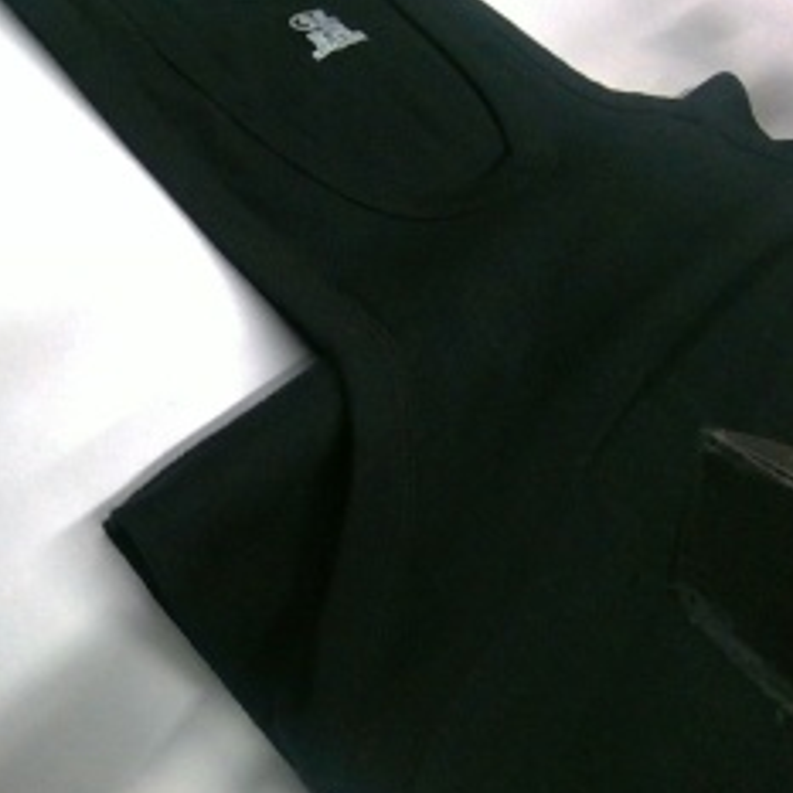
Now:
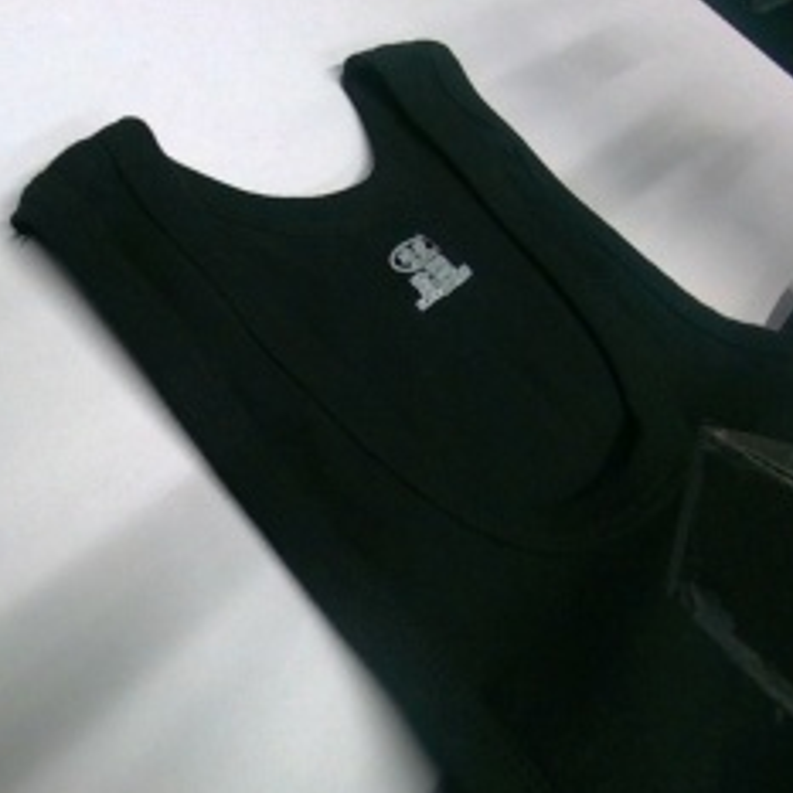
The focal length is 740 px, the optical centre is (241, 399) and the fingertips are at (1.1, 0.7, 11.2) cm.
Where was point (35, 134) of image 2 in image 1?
out of view
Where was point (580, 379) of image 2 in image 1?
[460, 117]
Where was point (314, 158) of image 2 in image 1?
out of view
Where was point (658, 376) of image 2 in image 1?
[536, 122]
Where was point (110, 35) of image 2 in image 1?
out of view
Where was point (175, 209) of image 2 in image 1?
out of view
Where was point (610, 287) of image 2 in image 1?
[497, 57]
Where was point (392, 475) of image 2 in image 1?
[280, 159]
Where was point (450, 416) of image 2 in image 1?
[336, 129]
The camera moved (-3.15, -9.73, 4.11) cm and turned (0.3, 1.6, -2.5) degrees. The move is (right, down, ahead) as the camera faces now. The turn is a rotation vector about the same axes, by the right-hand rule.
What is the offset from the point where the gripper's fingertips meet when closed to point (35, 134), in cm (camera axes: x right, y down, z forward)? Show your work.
Same point in image 1: out of view, so can't triangulate
Estimated depth: about 21.6 cm
Right of the camera = (x - centre x) * depth / focal length = (35 - 241) * 21.6 / 740 = -6.0 cm
Down from the camera = (y - centre y) * depth / focal length = (134 - 399) * 21.6 / 740 = -7.7 cm
Offset = (right, down, depth) - fingertips = (-6.0, -7.7, 21.6) - (1.1, 0.7, 11.2) = (-7.1, -8.4, 10.4) cm
Between the fingers? no
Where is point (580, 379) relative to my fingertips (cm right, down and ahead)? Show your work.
Same point in image 1: (460, 117)
Lens distortion: small
Without the rotation = (460, 117) rotated by (-0.3, -1.6, 2.5) degrees = (449, 133)
Parallax in y = 133 - 379 = -246 px
Pixels from centre = 133 - 399 = -266 px
Depth = (focal length * move down - pixels from centre * move ahead) / parallax = (740 * (-9.73) - (-266) * 4.11) / (-246) = (-7200.2 - (-1093.26)) / (-246) = -6106.94 / (-246) = 24.8 cm
Right of the camera = (x - centre x) * depth / focal length = (580 - 241) * 24.8 / 740 = 11.4 cm
Down from the camera = (y - centre y) * depth / focal length = (379 - 399) * 24.8 / 740 = -0.7 cm
Offset = (right, down, depth) - fingertips = (11.4, -0.7, 24.8) - (1.1, 0.7, 11.2) = (10.3, -1.4, 13.6) cm
Between the fingers? no
